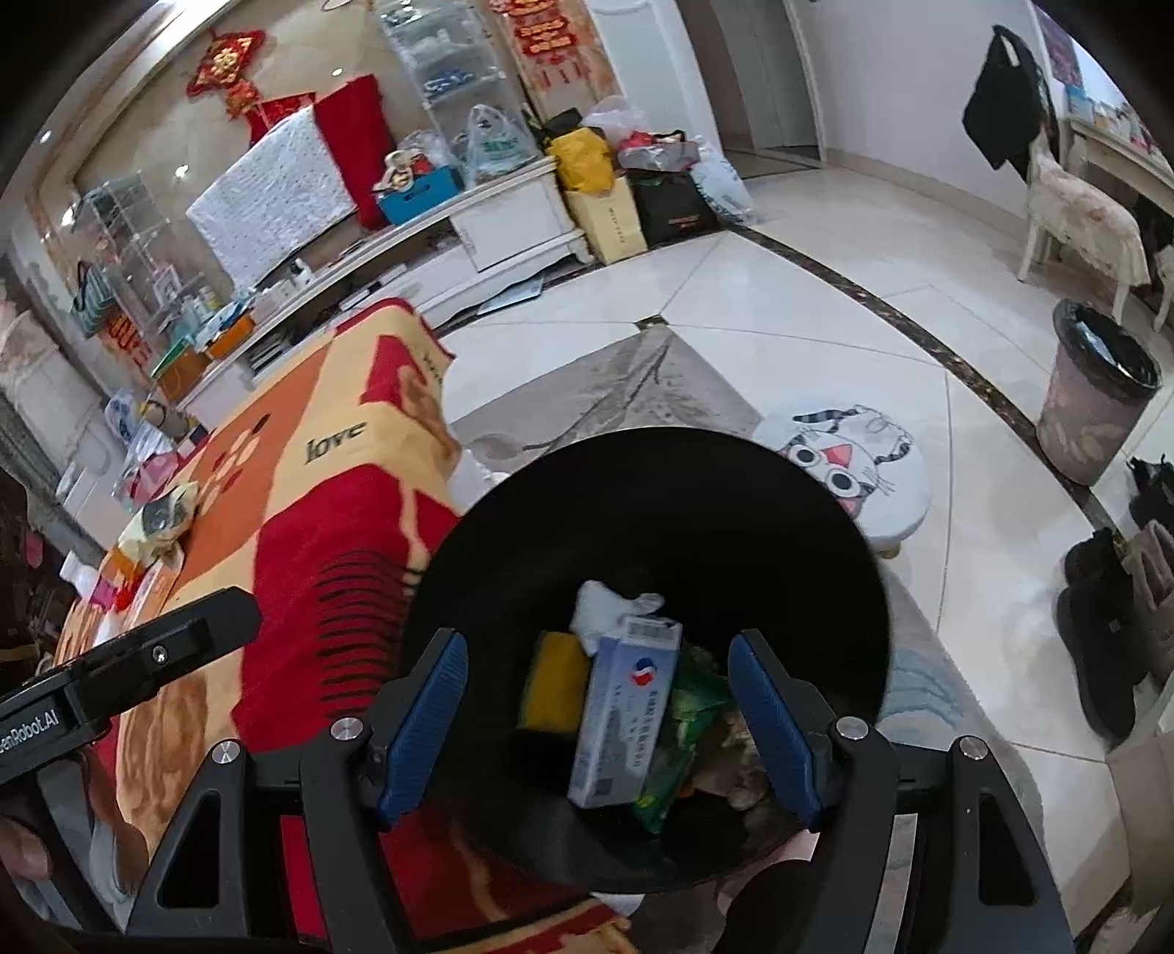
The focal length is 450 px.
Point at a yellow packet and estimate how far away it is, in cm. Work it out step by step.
Position in the image: (555, 682)
Opposite edges: (528, 678), (585, 689)
Apparent size = √((585 - 528)² + (689 - 678)²) = 58 px
Actual size ≈ 3.7 cm
Distance = focal length × actual size / apparent size = 450 × 3.7 / 58 = 28.7 cm
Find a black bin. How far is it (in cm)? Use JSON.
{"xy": [843, 557], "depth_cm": 16.6}
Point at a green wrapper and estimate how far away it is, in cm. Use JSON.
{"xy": [678, 742], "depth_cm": 26.7}
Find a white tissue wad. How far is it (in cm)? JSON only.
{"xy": [602, 609], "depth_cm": 28.3}
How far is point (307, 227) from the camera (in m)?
1.381
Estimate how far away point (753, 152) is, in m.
2.423
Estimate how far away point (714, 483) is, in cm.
22.0
